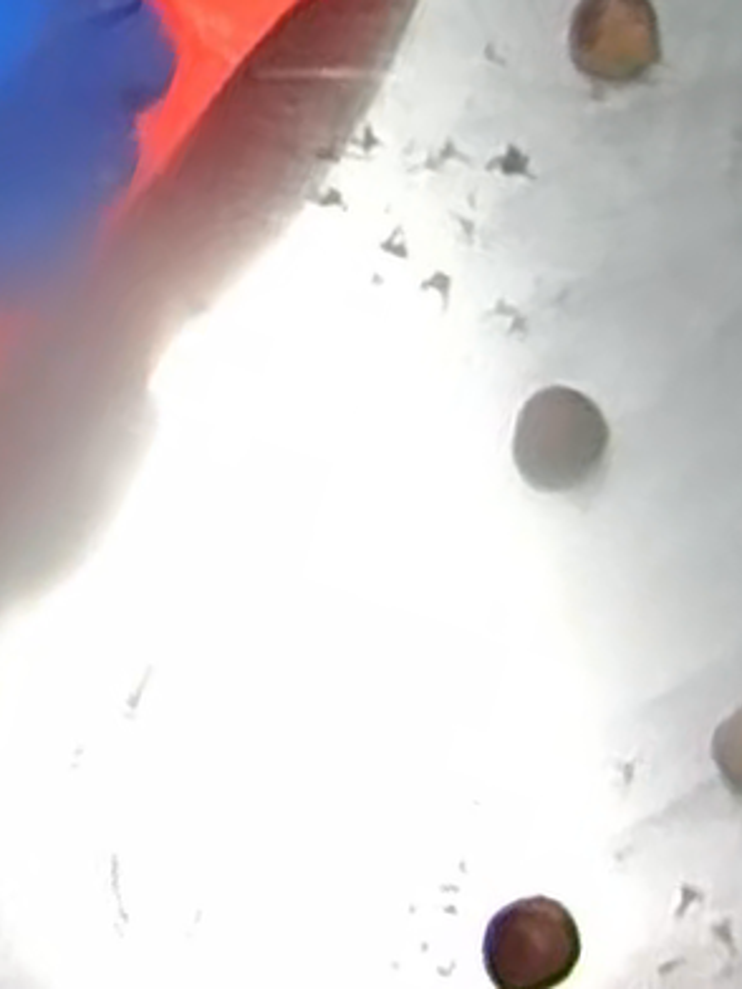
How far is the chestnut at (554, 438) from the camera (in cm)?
45.4
